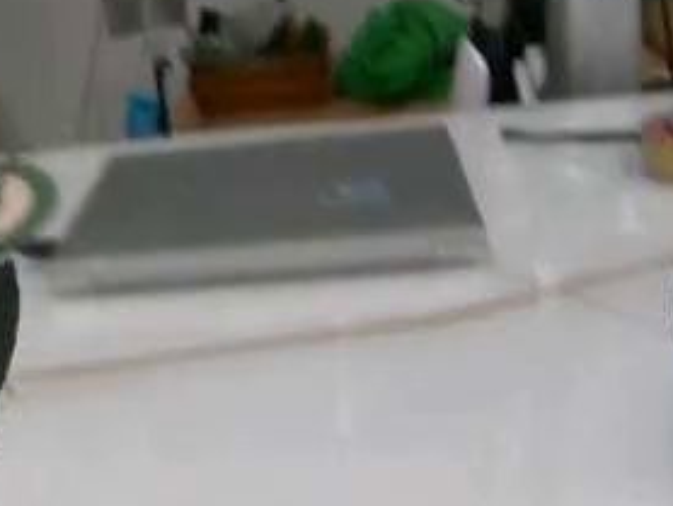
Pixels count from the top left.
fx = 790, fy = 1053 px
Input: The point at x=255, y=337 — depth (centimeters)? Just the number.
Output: 48.9
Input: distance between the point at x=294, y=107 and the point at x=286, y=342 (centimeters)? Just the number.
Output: 162.9
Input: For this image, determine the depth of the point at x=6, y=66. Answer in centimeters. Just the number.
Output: 237.1
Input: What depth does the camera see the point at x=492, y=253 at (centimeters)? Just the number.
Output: 54.8
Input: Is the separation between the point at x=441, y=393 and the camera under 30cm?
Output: No
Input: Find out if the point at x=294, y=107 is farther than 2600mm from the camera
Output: No
